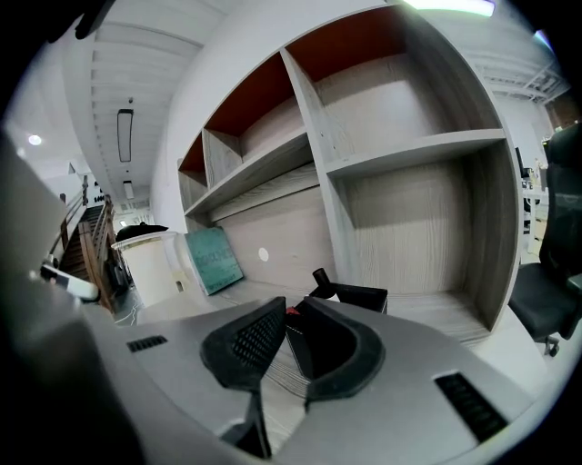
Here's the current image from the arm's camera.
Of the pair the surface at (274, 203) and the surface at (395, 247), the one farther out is the surface at (274, 203).
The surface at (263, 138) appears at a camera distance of 363 millimeters.
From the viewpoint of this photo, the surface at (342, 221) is 201 millimeters away.
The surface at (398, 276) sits 250 millimeters from the camera.
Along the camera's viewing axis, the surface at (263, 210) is 417 millimeters out.
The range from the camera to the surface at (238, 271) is 557 millimeters.
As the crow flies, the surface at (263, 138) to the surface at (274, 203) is 206 millimeters.
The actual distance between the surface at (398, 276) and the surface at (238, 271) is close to 570 millimeters.
